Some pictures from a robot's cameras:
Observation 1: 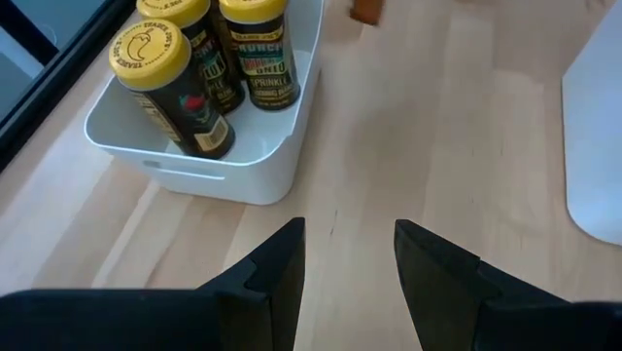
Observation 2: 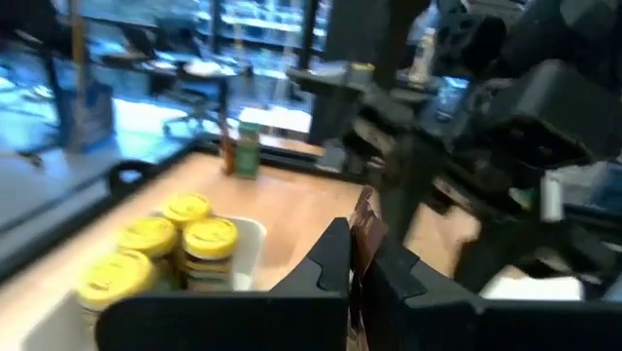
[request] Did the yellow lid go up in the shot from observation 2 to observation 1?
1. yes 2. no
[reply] 1
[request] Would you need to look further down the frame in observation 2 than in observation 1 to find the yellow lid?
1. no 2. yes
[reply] 2
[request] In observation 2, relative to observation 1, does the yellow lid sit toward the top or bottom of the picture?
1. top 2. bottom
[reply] 2
